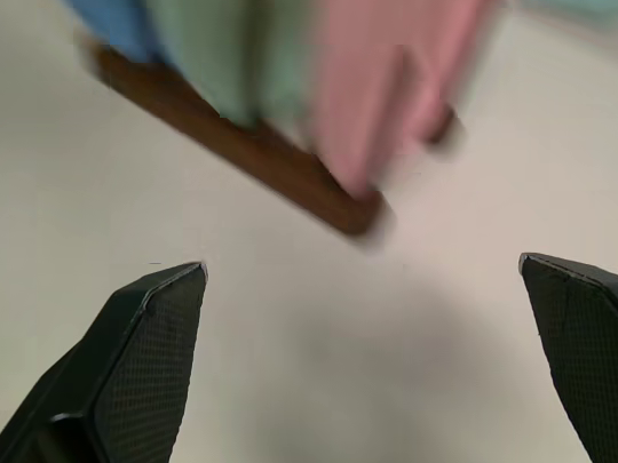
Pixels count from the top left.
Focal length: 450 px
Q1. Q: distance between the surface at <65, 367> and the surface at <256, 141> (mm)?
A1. 200mm.

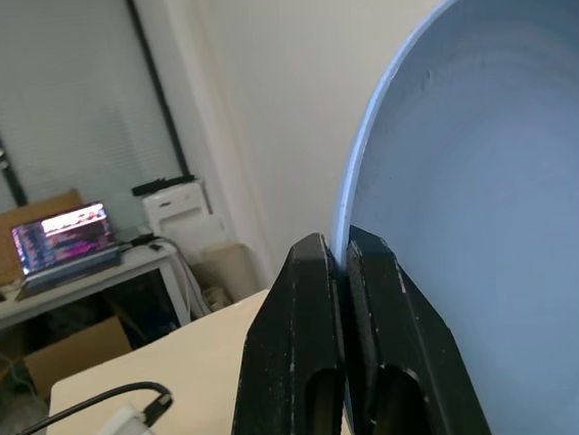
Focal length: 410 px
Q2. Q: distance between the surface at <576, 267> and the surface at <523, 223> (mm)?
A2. 33mm.

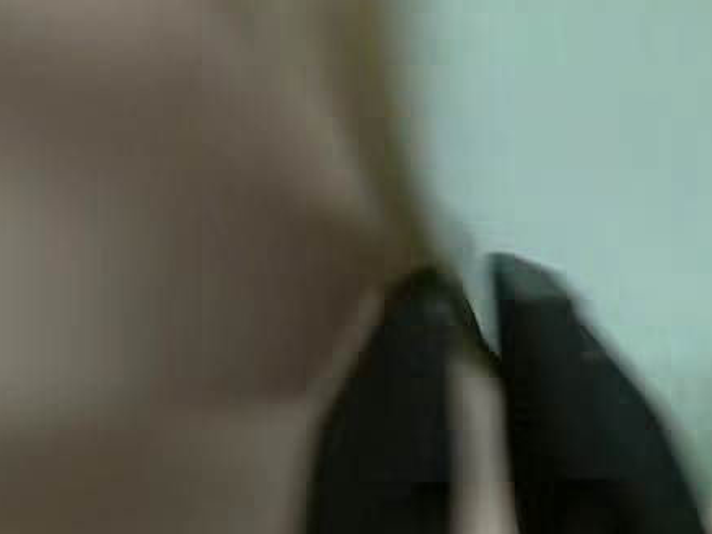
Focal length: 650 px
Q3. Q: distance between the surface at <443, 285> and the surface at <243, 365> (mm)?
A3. 29mm.

